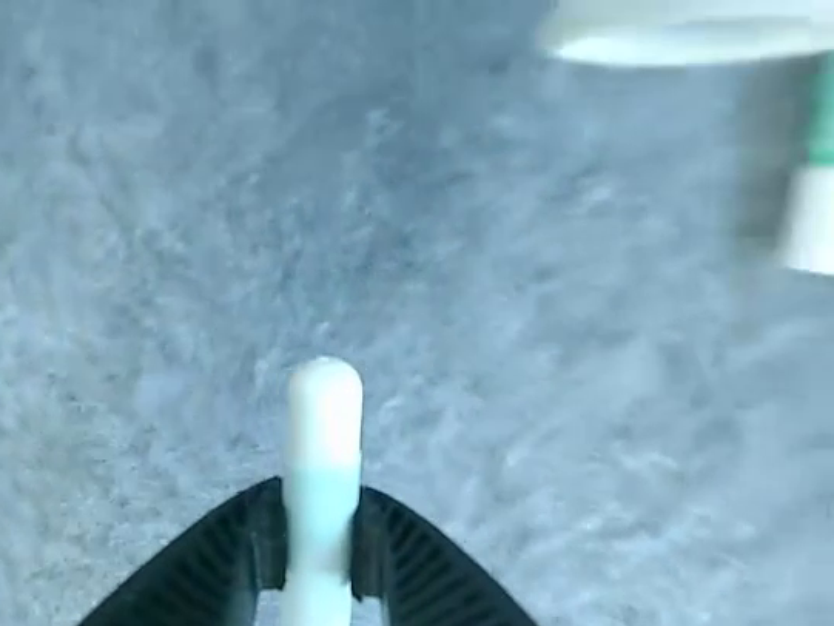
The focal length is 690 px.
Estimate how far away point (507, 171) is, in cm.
15.6
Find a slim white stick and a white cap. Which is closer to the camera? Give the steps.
Slim white stick: pixel (321, 484), depth: about 11.6 cm
White cap: pixel (808, 232), depth: about 15.7 cm
Compare the depths: 11.6 < 15.7
Closer to the camera: slim white stick
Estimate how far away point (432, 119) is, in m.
0.152
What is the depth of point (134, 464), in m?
0.185
